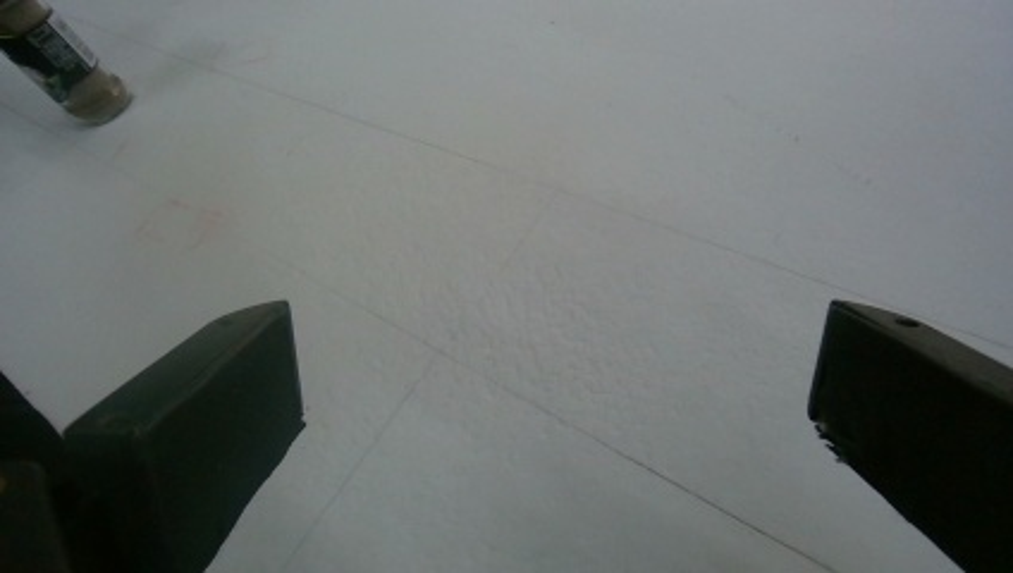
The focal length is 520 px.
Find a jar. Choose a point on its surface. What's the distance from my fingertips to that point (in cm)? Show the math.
Where the fingertips would meet: pixel (546, 326), depth: about 11.2 cm
Jar: pixel (60, 65), depth: about 30.2 cm
Ahead = object depth - fingertip depth = 30.2 - 11.2 = 19.0 cm
Right of the fingertips: about -26.9 cm
Down from the fingertips: about -13.9 cm
Total distance = sqrt(ahead^2 + right^2 + down^2) = sqrt(19.0^2 + (-26.9)^2 + (-13.9)^2) = 35.7 cm
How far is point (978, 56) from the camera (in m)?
0.24
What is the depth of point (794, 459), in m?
0.17
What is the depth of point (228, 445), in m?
0.07
